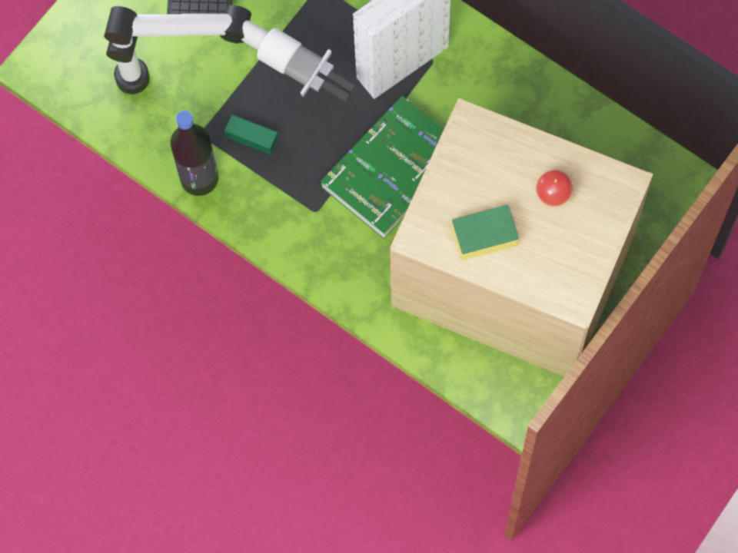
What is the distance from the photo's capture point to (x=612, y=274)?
3804 millimetres

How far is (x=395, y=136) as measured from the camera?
13.579 feet

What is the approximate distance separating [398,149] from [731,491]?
45.92 inches

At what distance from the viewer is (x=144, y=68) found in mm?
4192

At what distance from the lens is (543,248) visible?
374.9cm

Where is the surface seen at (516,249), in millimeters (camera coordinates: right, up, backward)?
(261, 48, -3750)

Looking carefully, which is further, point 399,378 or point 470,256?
point 399,378

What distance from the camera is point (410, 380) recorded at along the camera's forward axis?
4759mm

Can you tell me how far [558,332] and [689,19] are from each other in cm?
149.9

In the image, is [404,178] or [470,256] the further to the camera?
[404,178]

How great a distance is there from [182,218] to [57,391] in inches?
19.47

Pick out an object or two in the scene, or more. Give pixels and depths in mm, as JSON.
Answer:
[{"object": "block", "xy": [251, 134], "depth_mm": 4141}, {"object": "box", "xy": [397, 39], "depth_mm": 4020}]

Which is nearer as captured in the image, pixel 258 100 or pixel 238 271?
pixel 258 100

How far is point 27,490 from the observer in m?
4.692

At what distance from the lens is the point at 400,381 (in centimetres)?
475.9

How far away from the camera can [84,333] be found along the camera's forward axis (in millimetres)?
4807

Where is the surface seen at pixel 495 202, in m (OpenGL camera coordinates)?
(0.226, 0.133, -3.779)

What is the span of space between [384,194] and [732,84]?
70.1 cm
